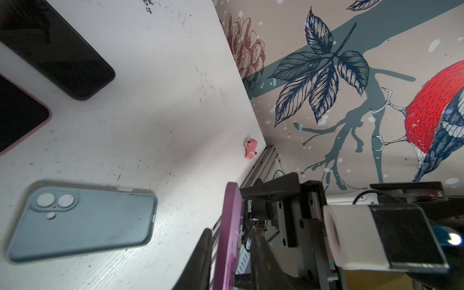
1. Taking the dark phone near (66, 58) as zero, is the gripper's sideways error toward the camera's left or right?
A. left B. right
B.
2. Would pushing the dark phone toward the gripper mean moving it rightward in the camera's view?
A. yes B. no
A.
